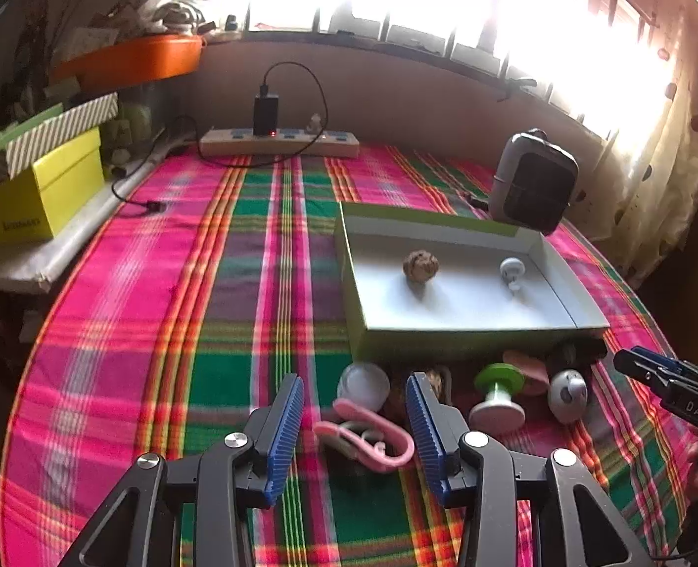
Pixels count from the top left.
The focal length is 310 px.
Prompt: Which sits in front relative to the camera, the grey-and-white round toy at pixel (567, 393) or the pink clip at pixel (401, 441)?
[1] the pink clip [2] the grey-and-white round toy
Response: 1

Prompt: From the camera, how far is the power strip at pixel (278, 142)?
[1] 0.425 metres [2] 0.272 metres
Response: 1

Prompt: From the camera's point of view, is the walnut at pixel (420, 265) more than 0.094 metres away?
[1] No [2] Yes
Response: 2

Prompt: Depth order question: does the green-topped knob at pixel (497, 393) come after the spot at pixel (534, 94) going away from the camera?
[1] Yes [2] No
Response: 2

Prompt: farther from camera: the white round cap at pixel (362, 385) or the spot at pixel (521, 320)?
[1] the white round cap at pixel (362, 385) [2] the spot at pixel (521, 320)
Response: 2

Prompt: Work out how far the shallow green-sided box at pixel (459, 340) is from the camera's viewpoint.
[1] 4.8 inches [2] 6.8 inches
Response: 2

